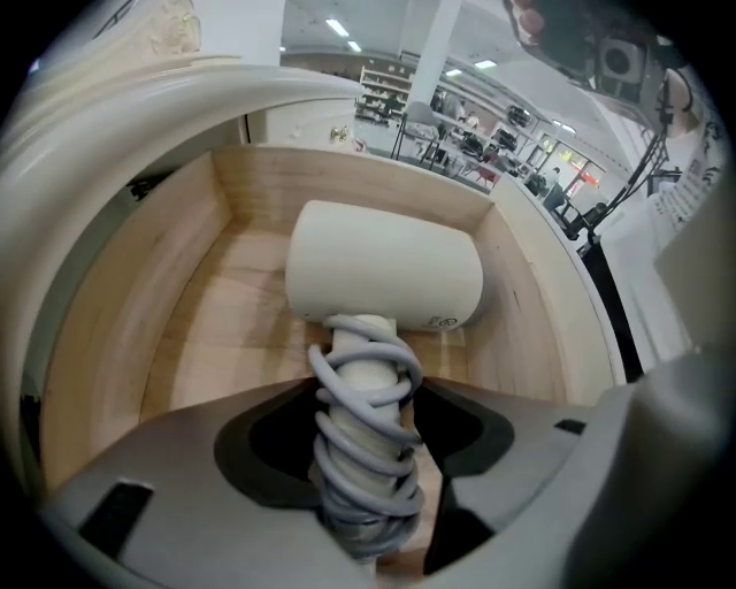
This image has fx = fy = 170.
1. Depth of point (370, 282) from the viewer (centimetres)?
I'd say 8.8 centimetres.
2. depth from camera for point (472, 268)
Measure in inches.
About 3.7 inches.
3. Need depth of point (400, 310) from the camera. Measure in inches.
Around 4.1 inches.
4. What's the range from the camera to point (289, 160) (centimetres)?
Approximately 11.7 centimetres.
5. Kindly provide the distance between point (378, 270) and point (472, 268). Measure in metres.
Roughly 0.057 metres.
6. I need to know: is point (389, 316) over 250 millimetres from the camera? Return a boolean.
False
